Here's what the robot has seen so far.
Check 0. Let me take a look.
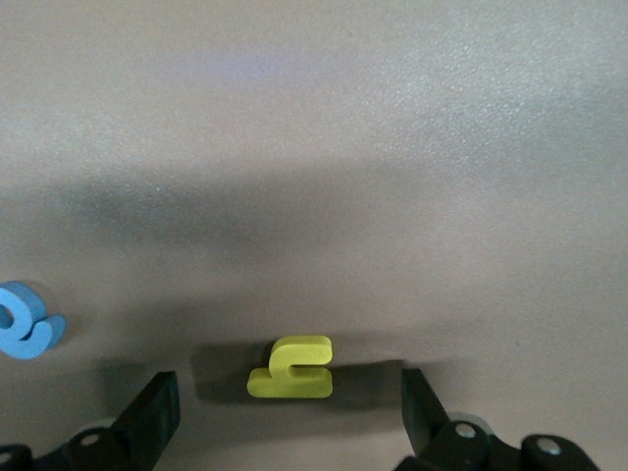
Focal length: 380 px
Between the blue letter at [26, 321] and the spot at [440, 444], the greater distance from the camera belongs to the blue letter at [26, 321].
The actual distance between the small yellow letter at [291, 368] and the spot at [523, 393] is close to 93 millimeters.
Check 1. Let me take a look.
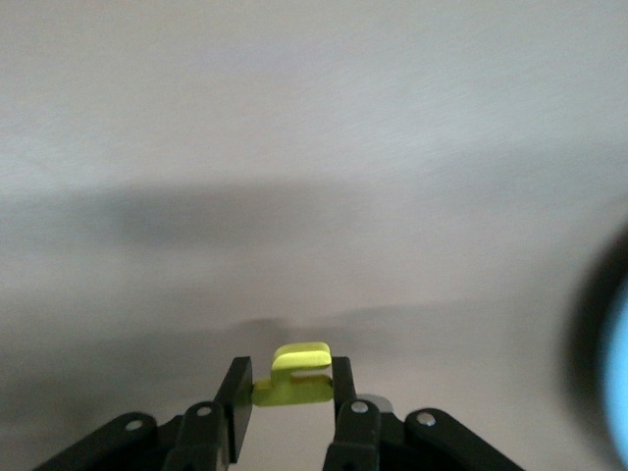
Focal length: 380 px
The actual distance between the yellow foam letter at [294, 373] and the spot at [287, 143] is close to 105 millimeters.
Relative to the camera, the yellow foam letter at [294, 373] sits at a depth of 152 millimeters.
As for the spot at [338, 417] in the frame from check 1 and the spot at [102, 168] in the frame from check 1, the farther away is the spot at [102, 168] in the frame from check 1.
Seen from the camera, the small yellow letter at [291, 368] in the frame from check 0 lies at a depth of 149 millimeters.
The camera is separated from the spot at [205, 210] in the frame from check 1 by 188 millimeters.
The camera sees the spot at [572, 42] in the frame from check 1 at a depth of 183 millimeters.
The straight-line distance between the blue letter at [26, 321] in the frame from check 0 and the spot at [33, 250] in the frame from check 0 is 28 millimeters.
